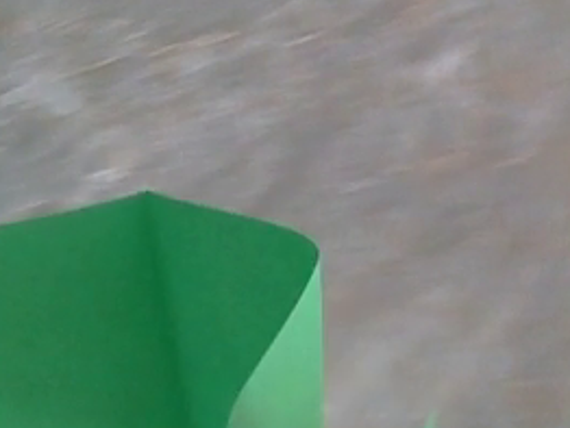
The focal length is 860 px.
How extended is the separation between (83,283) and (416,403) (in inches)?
4.90

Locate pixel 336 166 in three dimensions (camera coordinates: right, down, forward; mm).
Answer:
(13, -12, 217)

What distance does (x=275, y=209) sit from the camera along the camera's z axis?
200 millimetres

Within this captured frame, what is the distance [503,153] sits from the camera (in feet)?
0.939

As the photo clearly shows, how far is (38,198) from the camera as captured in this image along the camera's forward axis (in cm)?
15.3

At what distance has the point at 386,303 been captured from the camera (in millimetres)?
235

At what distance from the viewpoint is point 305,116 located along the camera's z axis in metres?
0.208

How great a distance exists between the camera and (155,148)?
0.566 ft

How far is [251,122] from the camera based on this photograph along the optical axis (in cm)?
19.4

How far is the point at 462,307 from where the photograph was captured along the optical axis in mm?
266

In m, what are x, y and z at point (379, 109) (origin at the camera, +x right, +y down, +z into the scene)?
(0.026, -0.028, 0.231)

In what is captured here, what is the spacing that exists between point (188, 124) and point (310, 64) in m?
0.044

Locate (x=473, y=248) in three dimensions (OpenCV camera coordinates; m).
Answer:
(0.060, 0.011, 0.271)

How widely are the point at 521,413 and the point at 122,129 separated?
7.66 inches

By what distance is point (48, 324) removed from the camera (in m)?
0.151

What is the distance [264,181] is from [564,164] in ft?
0.556
